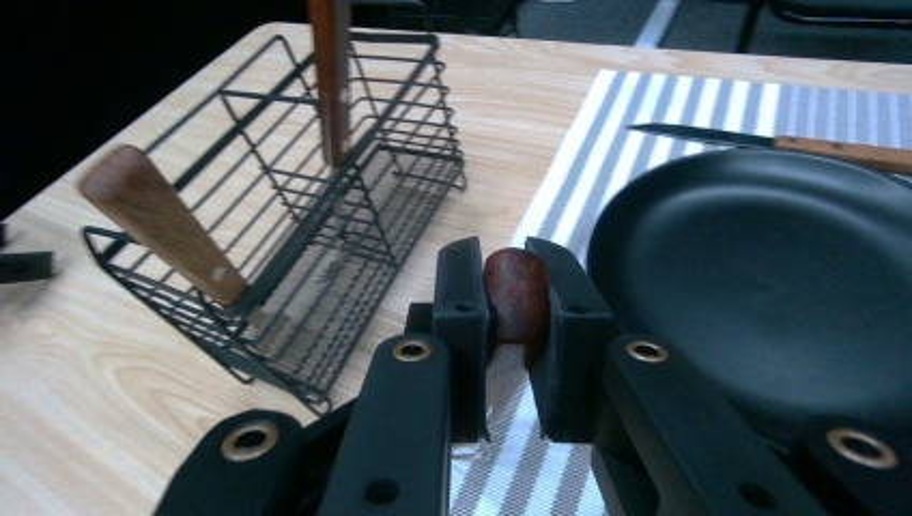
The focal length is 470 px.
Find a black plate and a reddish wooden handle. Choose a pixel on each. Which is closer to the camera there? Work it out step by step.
Black plate: pixel (751, 241), depth ≈ 29.2 cm
Reddish wooden handle: pixel (125, 185), depth ≈ 11.1 cm
Compare the depths: 11.1 < 29.2
Closer to the camera: reddish wooden handle
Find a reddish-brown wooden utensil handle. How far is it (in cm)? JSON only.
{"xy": [328, 33], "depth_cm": 16.9}
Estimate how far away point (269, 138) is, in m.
0.474
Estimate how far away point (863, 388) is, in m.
0.230
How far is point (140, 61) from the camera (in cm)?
125.8
